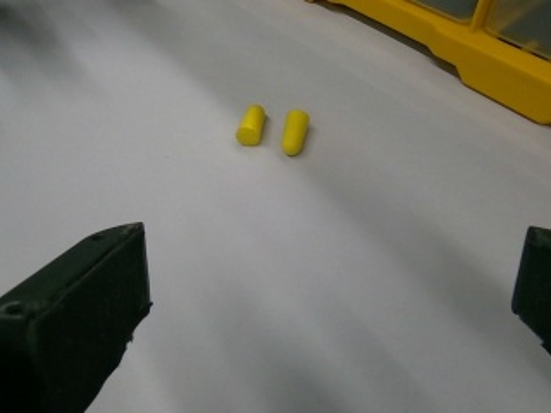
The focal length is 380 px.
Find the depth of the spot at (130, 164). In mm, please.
Looks like 203 mm.

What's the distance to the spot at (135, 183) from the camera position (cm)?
Somewhere near 19.4 cm.

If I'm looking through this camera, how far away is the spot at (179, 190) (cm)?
Depth: 18.9 cm.

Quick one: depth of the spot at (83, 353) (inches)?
The spot at (83, 353) sits about 2.5 in away.

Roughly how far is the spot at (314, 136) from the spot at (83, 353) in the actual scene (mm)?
About 160 mm.

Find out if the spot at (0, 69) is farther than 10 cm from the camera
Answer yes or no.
Yes

